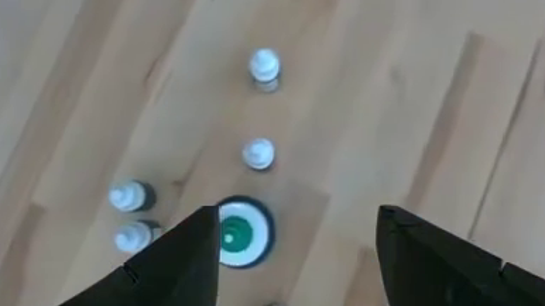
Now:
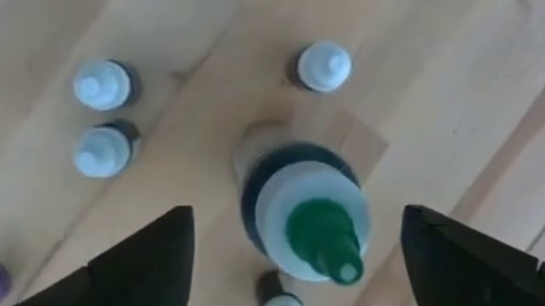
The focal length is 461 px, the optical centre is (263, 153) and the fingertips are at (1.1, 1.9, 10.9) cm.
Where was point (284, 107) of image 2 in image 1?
[250, 187]
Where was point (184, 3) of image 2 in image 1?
[173, 137]
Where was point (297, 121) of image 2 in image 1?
[261, 195]
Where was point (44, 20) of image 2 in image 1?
[91, 166]
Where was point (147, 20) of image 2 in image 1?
[152, 152]
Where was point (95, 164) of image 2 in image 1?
[126, 241]
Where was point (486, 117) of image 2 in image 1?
[395, 161]
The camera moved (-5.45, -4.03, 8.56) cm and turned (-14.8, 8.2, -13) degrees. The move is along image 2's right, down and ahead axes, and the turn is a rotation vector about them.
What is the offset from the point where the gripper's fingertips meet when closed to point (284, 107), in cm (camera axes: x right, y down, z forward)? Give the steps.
Match in image 1: (250, 187)
Lens distortion: small
Corrected for the turn = (250, 187) rotated by (14.8, -8.2, 13) degrees = (189, 56)
Shift in x = 189 - 284 = -95 px
Pixels from centre = 189 - 263 = -74 px
Depth = (focal length * move right - pixels from centre * move ahead) / shift = (461 * (-5.45) - (-74) * 8.56) / (-95) = (-2512.45 - (-633.44)) / (-95) = -1879.01 / (-95) = 19.8 cm
Right of the camera = (x - centre x) * depth / focal length = (284 - 263) * 19.8 / 461 = 0.9 cm
Down from the camera = (y - centre y) * depth / focal length = (107 - 153) * 19.8 / 461 = -2.0 cm
From the fingertips = (right, down, depth) - fingertips = (0.9, -2.0, 19.8) - (1.1, 1.9, 10.9) = (-0.2, -3.9, 8.9) cm
Would the fingertips close on that exact spot? no
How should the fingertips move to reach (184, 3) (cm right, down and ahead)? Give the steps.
Match in image 1: (173, 137)
Lens distortion: small
Corrected for the turn = (173, 137) rotated by (14.8, -8.2, 13) degrees = (117, -19)
Shift in x = 117 - 184 = -67 px
Pixels from centre = 117 - 263 = -146 px
Depth = (focal length * move right - pixels from centre * move ahead) / shift = (461 * (-5.45) - (-146) * 8.56) / (-67) = (-2512.45 - (-1249.76)) / (-67) = -1262.69 / (-67) = 18.8 cm
Right of the camera = (x - centre x) * depth / focal length = (184 - 263) * 18.8 / 461 = -3.2 cm
Down from the camera = (y - centre y) * depth / focal length = (3 - 153) * 18.8 / 461 = -6.1 cm
From the fingertips = (right, down, depth) - fingertips = (-3.2, -6.1, 18.8) - (1.1, 1.9, 10.9) = (-4.3, -8.0, 7.9) cm
Would the fingertips close on that exact spot? no
